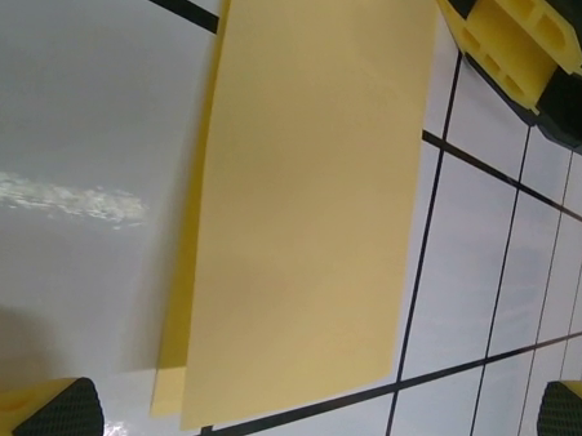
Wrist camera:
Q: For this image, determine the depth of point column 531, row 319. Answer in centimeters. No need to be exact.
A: about 34 centimeters
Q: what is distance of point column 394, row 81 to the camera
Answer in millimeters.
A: about 172 millimeters
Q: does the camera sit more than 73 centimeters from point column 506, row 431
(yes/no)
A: no
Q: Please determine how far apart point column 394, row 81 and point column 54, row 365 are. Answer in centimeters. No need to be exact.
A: about 13 centimeters
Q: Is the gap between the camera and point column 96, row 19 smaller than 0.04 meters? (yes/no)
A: no
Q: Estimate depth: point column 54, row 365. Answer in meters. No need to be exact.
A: about 0.10 meters
